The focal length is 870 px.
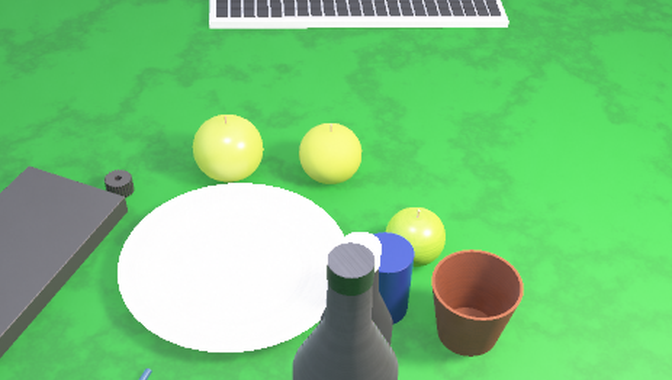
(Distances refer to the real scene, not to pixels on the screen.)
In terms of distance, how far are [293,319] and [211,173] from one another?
0.722 ft

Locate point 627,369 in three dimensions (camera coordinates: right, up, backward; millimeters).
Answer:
(294, -181, -845)

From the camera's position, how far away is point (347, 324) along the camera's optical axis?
0.56 m

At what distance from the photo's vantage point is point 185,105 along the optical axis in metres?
1.13

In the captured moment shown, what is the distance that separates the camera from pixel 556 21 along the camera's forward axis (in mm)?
1313

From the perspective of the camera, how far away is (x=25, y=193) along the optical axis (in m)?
0.98

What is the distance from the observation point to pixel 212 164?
989mm

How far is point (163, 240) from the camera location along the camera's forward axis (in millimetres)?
948

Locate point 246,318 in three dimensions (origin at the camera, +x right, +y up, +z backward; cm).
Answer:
(-9.0, -12.9, -88.1)

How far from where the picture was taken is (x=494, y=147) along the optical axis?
1.09 meters

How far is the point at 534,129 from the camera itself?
111.9 cm

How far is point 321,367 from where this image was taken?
0.59 metres

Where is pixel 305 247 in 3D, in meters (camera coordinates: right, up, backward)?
(-0.032, -0.062, -0.949)
